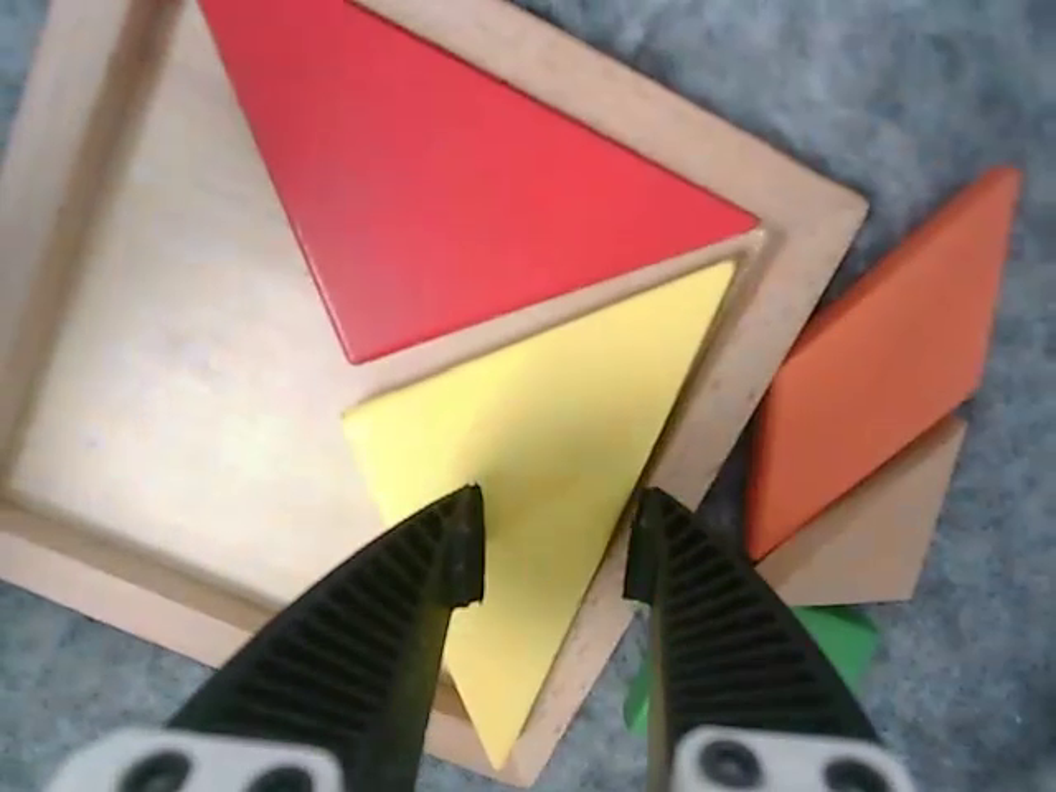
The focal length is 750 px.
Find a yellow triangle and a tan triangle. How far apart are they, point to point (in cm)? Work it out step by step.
Yellow triangle: pixel (553, 396), depth ≈ 12.3 cm
Tan triangle: pixel (875, 530), depth ≈ 12.6 cm
Gap across the image ≈ 5.9 cm
Depth gap = 12.6 - 12.3 = 0.3 cm
Distance = √(gap across the image² + depth gap²) = √(5.9² + 0.3²) = 5.9 cm
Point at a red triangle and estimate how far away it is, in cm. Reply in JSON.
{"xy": [447, 183], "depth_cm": 11.5}
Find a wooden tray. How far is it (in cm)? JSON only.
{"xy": [801, 248], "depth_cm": 11.5}
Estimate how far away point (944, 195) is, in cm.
12.0
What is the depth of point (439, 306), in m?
0.120
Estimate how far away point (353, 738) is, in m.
0.077
